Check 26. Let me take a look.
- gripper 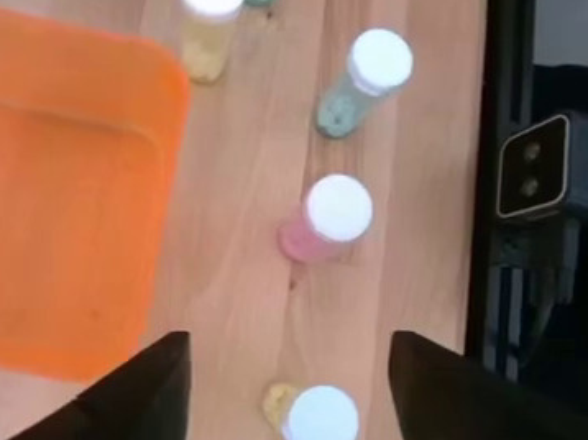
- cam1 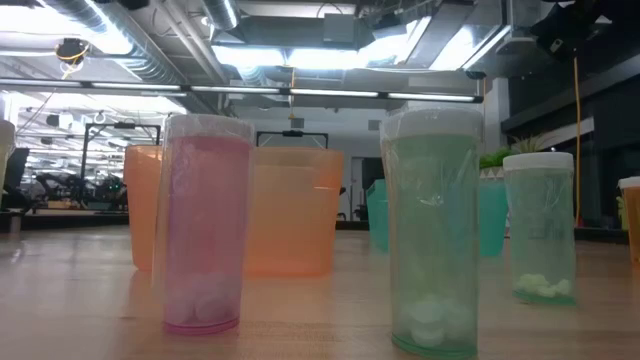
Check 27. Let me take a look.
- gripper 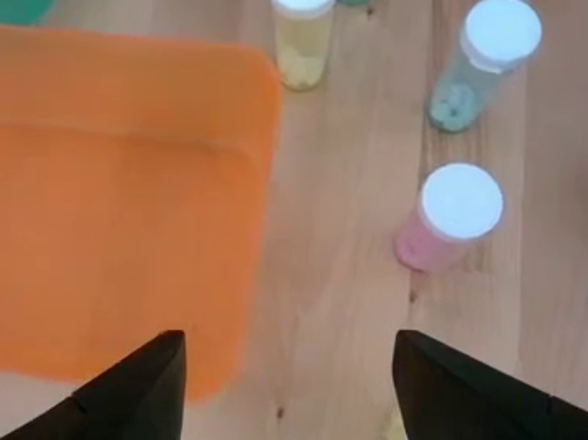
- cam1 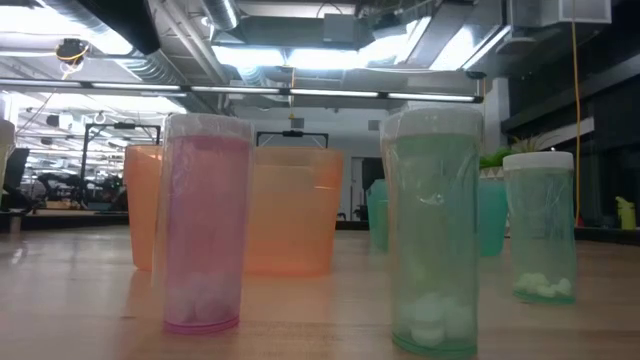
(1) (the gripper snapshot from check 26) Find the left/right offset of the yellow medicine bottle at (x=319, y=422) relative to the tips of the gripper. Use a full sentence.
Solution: For the fingers to line up with the yellow medicine bottle at (x=319, y=422), the hand should shift 1.9 centimetres to the right.
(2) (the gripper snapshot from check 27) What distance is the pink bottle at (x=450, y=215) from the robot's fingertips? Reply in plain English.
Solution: Straight-line range from the fingertips to the pink bottle at (x=450, y=215): 9.8 centimetres.
